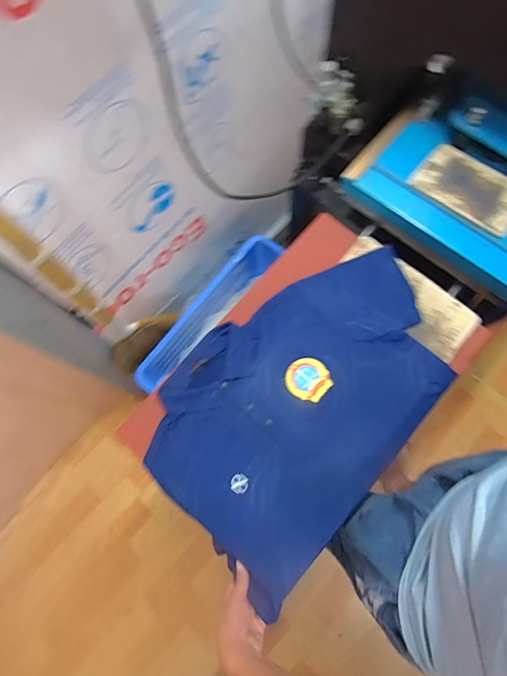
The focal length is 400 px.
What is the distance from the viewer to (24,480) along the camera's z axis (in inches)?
55.14

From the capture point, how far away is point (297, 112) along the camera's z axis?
97.2 cm

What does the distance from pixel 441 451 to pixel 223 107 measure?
1257 mm

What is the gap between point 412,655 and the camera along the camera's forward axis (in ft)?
1.606

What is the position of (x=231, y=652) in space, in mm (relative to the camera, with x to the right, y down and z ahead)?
(-31, 439, 564)

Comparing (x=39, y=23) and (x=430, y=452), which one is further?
(x=430, y=452)

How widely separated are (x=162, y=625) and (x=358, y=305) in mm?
1272

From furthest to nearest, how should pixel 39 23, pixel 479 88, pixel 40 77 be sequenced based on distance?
pixel 479 88
pixel 40 77
pixel 39 23

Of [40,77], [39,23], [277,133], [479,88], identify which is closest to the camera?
[39,23]

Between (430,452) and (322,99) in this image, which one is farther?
(430,452)

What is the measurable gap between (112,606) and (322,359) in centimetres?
125.0

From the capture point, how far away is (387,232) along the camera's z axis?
2.829 feet

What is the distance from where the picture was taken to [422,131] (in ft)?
2.682

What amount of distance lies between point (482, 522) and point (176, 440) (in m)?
0.487

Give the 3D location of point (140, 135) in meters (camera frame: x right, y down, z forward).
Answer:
(-0.215, -0.384, 0.768)

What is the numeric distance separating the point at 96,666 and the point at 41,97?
5.381 ft

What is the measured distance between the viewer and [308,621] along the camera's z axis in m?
1.304

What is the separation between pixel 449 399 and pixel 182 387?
43.58 inches

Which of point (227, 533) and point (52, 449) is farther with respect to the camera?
point (52, 449)

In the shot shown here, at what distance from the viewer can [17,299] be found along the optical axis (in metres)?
0.740

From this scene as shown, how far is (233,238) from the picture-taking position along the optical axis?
134.1 cm

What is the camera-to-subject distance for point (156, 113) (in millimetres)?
749

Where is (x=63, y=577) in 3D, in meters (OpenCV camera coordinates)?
(-0.663, 0.838, 1.414)
